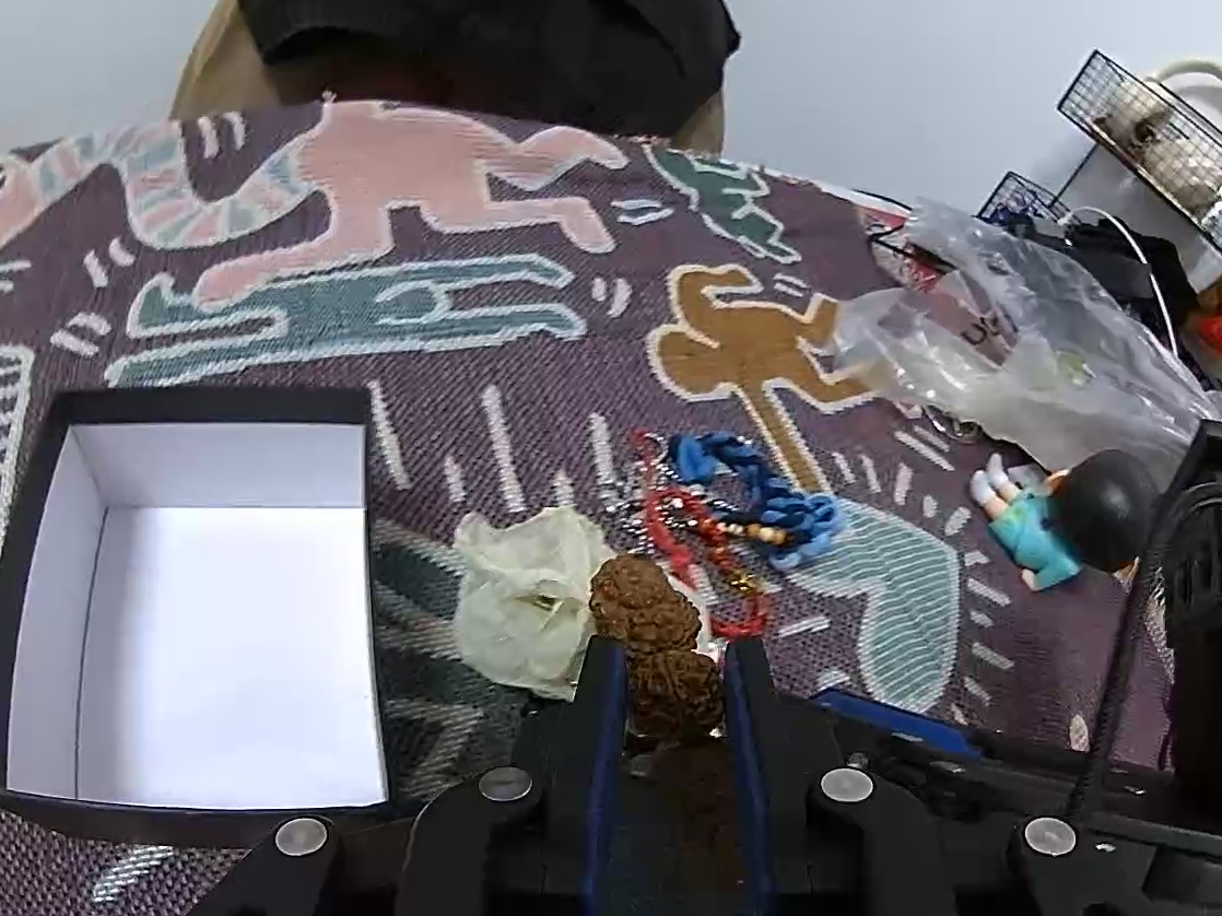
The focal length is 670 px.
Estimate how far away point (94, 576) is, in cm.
15.6
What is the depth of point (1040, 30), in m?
0.671
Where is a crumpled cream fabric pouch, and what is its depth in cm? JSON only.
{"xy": [524, 596], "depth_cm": 19.2}
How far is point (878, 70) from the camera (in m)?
0.914
